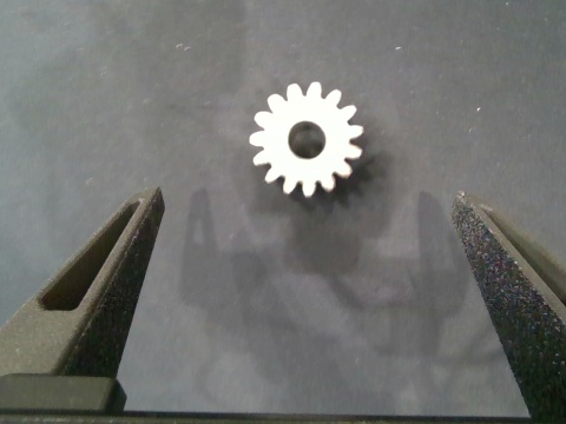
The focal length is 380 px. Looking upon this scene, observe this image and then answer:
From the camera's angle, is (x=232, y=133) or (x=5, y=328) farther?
(x=232, y=133)

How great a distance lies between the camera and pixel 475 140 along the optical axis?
6.52 inches

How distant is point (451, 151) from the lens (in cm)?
16.7

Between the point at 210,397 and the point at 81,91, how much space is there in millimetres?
156

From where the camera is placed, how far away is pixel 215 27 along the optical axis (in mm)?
162

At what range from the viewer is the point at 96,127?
0.556ft

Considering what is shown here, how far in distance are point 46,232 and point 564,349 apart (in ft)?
0.644

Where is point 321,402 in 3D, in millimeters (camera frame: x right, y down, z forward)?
(19, 93, 186)

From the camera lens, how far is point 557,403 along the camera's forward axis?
0.078 m

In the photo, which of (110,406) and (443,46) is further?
(443,46)

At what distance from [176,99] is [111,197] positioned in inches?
2.12

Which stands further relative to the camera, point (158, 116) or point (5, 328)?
point (158, 116)

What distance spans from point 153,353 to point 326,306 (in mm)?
87

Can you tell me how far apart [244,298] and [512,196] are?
0.128 m

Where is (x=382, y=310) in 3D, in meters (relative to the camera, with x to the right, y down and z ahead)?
(0.046, 0.046, 0.178)

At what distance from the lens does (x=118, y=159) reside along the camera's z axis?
0.171 metres

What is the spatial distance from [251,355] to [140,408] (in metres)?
0.064

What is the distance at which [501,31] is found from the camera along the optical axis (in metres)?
0.159

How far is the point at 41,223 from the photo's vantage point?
177 millimetres

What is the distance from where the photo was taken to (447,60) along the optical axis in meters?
0.161

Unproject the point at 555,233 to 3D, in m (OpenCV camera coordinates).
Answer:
(0.121, 0.010, 0.170)
